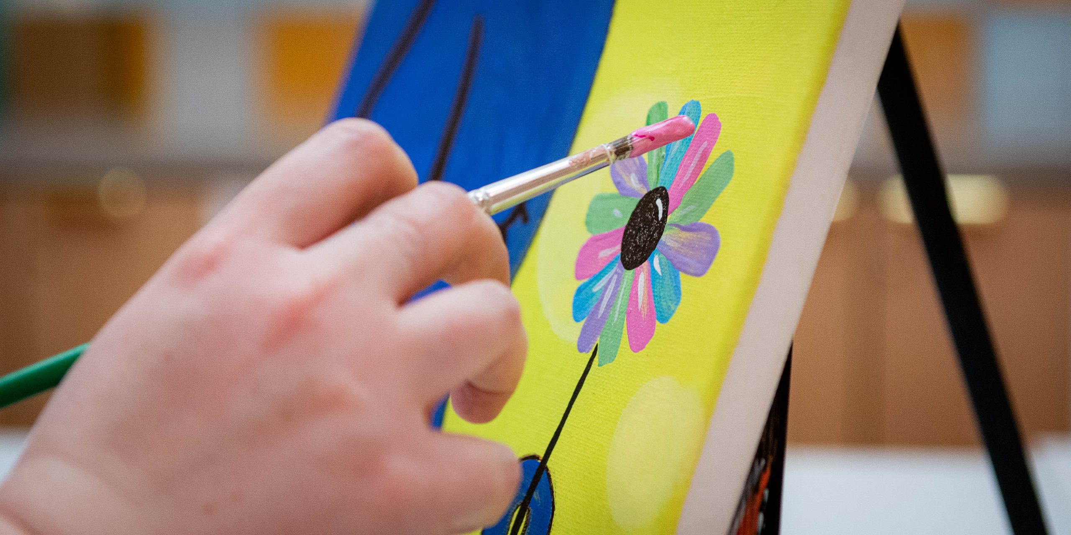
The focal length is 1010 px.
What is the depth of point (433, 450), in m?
0.181
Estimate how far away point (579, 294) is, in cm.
28.0
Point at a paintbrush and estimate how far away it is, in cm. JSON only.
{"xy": [578, 165], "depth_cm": 23.2}
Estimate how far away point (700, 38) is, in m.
0.259
